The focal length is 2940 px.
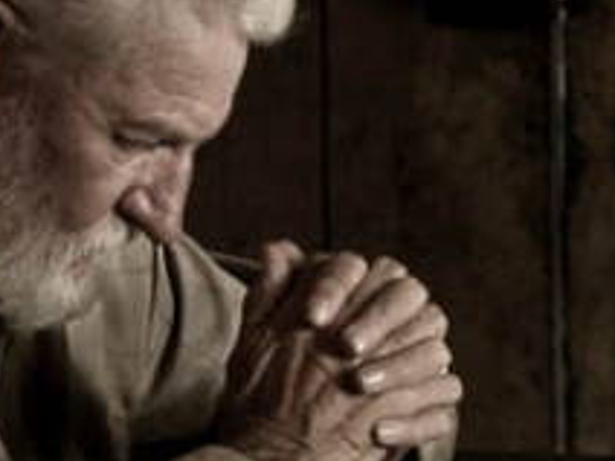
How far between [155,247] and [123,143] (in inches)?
14.0

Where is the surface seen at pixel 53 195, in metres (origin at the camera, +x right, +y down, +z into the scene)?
(-0.16, -0.02, 1.82)

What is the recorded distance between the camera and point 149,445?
2.06m

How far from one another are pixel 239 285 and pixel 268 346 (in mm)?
432

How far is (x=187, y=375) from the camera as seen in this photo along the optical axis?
2.11 m

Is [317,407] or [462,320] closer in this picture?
[317,407]

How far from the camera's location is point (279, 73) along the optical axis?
3.31 metres

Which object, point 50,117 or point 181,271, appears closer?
point 50,117

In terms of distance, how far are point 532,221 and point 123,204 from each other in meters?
1.46

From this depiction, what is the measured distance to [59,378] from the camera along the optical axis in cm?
200

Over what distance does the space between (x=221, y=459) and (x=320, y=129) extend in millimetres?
1655

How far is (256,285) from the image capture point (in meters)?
1.85

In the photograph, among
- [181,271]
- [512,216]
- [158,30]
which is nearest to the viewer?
[158,30]

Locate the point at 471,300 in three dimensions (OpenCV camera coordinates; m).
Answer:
(0.18, 0.08, 3.29)

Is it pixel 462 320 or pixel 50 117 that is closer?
pixel 50 117

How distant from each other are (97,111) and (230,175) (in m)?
1.55

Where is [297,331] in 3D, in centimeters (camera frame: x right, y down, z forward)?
(-1, 6, 180)

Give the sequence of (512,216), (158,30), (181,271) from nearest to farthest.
(158,30)
(181,271)
(512,216)

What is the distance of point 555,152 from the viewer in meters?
3.26

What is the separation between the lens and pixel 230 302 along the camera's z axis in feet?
7.16

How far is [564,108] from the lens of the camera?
128 inches

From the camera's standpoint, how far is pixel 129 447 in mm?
2044

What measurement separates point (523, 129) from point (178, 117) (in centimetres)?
152
